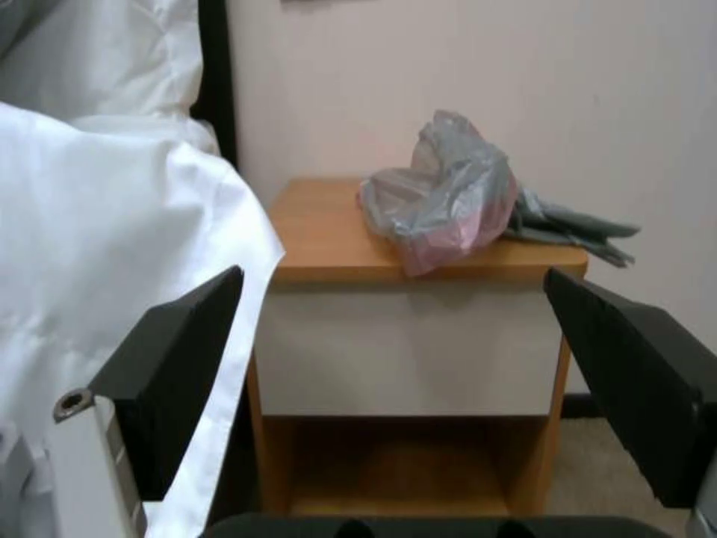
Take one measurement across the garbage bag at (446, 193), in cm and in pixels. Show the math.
Physical size ≈ 14.5 cm
Edge pixels: (395, 243), (496, 147)
Size in pixels = √((496 - 395)² + (243 - 147)²) = 139 px
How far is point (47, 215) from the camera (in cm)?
13.1
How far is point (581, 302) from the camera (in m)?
0.10
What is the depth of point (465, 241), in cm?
30.4
